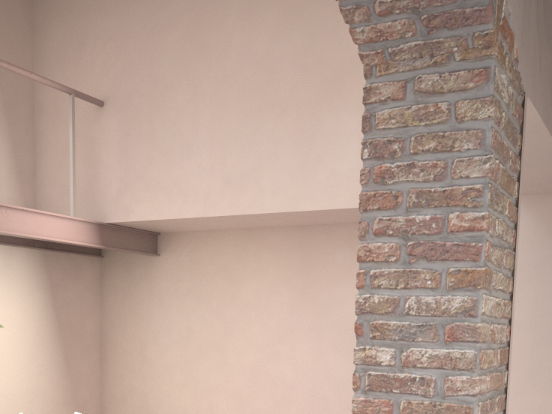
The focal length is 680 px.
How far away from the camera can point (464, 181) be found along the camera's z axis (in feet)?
6.64

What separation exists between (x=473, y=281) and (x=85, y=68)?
4.89 meters

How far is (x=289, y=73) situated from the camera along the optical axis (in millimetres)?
5151

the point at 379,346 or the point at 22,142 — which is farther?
the point at 22,142

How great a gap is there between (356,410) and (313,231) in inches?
142

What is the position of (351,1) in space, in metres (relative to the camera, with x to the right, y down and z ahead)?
(0.21, -0.54, 2.07)

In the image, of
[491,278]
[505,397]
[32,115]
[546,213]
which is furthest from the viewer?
[32,115]

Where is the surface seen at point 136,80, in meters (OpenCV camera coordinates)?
(-1.09, -0.95, 5.86)

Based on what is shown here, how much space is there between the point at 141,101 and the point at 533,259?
3.31 meters

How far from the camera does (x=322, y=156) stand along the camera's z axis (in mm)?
4924

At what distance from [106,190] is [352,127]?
2213 millimetres

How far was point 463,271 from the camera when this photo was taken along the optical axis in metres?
1.97

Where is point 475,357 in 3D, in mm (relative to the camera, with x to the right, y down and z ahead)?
(574, 420, 1909)

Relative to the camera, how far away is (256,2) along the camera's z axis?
5375mm

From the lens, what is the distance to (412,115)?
6.99 feet

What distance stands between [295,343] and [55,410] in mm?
2350

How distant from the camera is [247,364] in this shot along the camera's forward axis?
5763 mm

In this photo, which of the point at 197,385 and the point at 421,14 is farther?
the point at 197,385

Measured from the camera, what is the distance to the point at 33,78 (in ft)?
17.8

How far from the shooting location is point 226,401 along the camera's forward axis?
5813mm

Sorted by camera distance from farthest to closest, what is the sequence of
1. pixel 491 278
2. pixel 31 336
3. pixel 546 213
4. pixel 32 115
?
pixel 32 115 > pixel 31 336 > pixel 546 213 > pixel 491 278

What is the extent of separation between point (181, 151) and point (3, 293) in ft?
6.29

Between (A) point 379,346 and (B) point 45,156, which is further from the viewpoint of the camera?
(B) point 45,156
